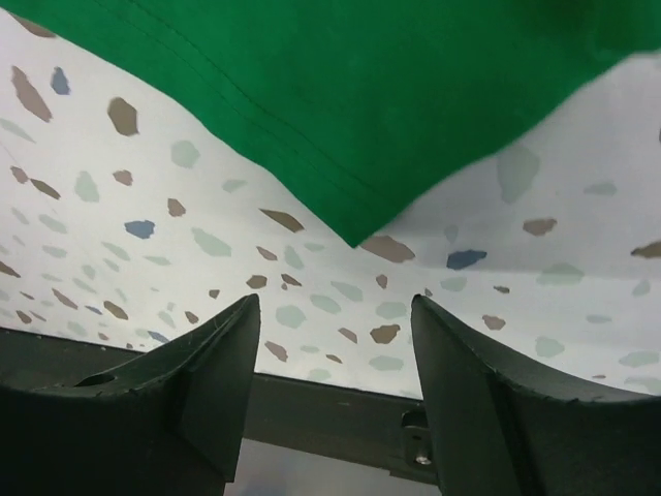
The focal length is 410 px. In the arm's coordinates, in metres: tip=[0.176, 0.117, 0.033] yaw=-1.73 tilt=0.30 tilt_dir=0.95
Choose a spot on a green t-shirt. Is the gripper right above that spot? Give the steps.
Green t-shirt: pixel (364, 100)
Spot straight below the gripper: (353, 254)
Error right in the image ≈ 0.003 m
Error up in the image ≈ 0.068 m
Image right, in the arm's axes = (cos(yaw), sin(yaw)) = (cos(-1.73), sin(-1.73)) = (-0.159, -0.987)
Image up, in the arm's axes = (-sin(yaw), cos(yaw)) = (0.987, -0.159)
Move = error right × image right + error up × image up = 0.003 × (-0.159, -0.987) + 0.068 × (0.987, -0.159) = (0.067, -0.014) m
Goal = tip + move = (0.176, 0.117) + (0.067, -0.014) = (0.243, 0.103) m
Distance to move = √(0.067² + (-0.014)²) = 0.068 m
Lined up (within 0.02 m)? 0.068 ≥ 0.02, so no
